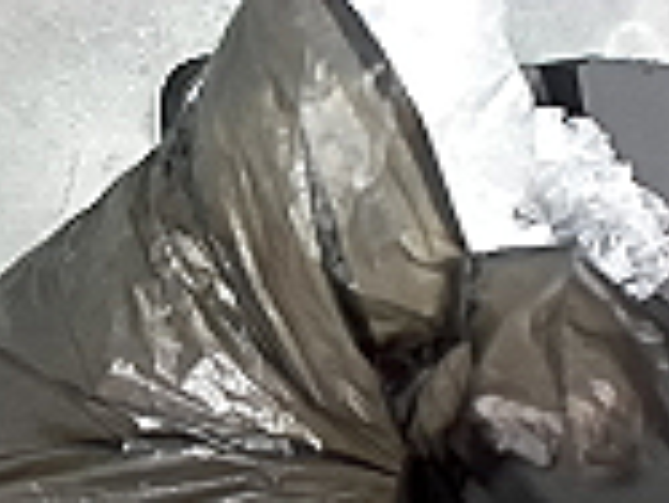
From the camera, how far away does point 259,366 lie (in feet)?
0.427

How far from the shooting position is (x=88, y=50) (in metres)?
0.689

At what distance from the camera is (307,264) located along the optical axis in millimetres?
121

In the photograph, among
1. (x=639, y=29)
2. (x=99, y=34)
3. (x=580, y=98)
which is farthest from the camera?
(x=639, y=29)

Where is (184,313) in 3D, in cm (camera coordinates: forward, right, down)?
(12.9, -3.9, 1.6)

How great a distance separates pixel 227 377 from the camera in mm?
128

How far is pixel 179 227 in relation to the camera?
139mm

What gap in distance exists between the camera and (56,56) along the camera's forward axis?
0.671 meters

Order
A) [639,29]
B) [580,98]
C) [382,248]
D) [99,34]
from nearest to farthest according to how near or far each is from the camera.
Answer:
[382,248], [580,98], [99,34], [639,29]

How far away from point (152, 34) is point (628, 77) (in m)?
0.624

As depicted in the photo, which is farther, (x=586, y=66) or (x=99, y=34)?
(x=99, y=34)

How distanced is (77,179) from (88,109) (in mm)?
97

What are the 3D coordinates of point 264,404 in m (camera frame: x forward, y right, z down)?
(0.130, -0.018, 0.040)

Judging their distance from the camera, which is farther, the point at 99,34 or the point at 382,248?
the point at 99,34

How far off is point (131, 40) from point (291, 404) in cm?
72.8

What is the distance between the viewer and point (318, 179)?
0.121 m

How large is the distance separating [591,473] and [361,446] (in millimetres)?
57

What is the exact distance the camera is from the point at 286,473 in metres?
0.126

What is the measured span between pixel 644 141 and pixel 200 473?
1.779 ft

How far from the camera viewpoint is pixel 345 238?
0.121 metres

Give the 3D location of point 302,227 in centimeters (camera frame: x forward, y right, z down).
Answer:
(12.2, -0.8, -0.6)

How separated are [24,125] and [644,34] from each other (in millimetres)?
1102

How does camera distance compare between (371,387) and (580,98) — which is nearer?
(371,387)
